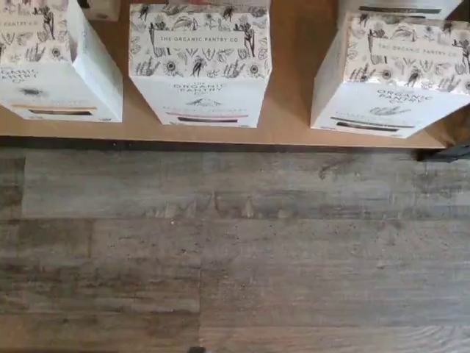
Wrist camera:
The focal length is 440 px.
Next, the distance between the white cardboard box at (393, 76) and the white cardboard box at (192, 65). Around 17 centimeters
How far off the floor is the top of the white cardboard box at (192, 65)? Around 26 centimeters
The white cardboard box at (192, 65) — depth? Around 38 centimeters
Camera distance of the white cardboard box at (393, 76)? Around 38 centimeters
